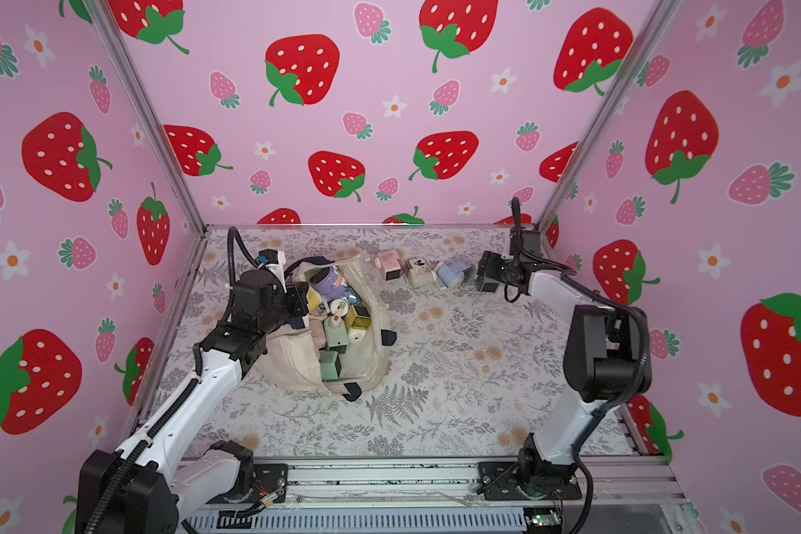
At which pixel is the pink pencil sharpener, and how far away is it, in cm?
(389, 259), 107.6 cm
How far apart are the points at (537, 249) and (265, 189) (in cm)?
80.9
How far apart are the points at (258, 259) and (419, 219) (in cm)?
71.1
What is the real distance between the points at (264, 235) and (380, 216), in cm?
40.5
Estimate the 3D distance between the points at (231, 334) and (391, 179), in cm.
73.8
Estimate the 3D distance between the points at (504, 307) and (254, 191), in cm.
84.9
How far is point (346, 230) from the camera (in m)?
1.23
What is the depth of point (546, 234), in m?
1.27
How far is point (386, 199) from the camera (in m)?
1.19
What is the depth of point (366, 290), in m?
0.85
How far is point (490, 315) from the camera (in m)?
1.02
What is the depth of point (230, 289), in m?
0.60
